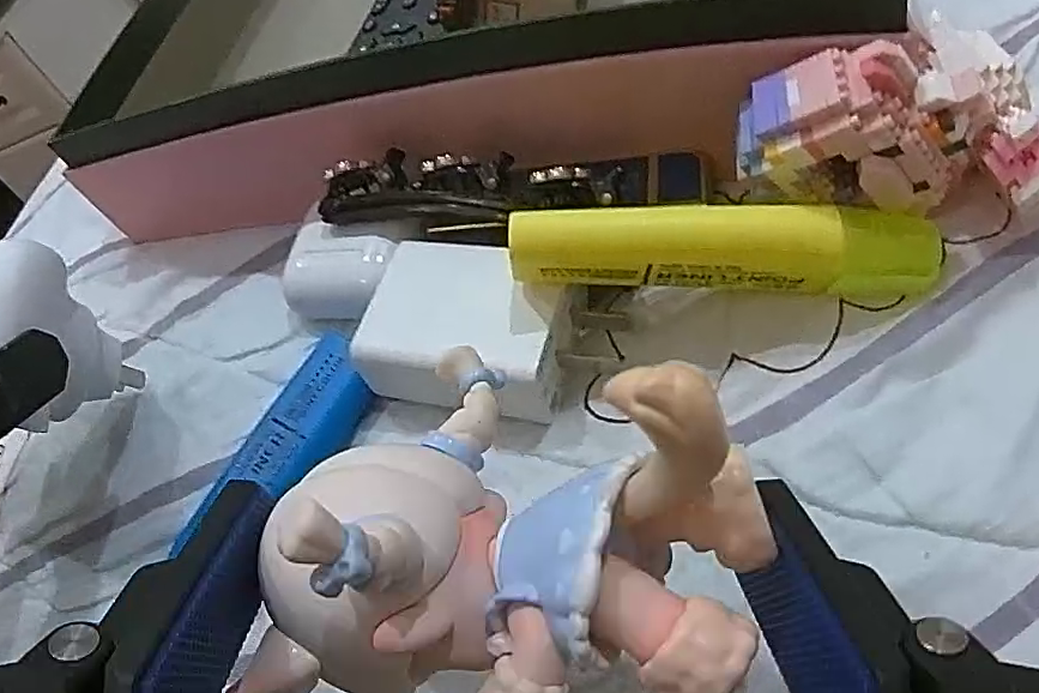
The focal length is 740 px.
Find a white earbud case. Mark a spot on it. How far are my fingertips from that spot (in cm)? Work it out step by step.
Where the fingertips would meet: at (506, 506), depth ≈ 12.9 cm
White earbud case: at (336, 278), depth ≈ 20.4 cm
Forward = object depth − fingertip depth = 20.4 − 12.9 = 7.5 cm
Right of the fingertips ≈ -4.7 cm
Down from the fingertips ≈ -4.3 cm
Total distance = √(forward² + right² + down²) = √(7.5² + (-4.7)² + (-4.3)²) = 9.8 cm
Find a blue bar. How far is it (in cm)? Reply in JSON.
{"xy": [276, 440], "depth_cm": 18.6}
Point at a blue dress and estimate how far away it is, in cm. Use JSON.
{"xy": [561, 540], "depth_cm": 8.4}
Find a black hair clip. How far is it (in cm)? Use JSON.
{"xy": [467, 182], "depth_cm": 19.0}
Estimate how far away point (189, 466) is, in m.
0.201
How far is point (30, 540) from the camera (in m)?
0.205
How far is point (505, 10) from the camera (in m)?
0.225
